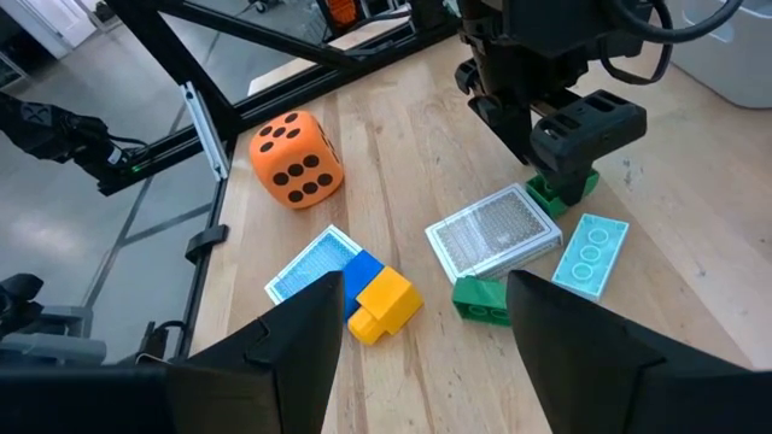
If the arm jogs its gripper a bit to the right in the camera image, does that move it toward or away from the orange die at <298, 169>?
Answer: Away from.
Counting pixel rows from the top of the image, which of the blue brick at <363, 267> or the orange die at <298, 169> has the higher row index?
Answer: The blue brick.
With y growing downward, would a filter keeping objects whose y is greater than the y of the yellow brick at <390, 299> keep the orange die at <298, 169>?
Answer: No.
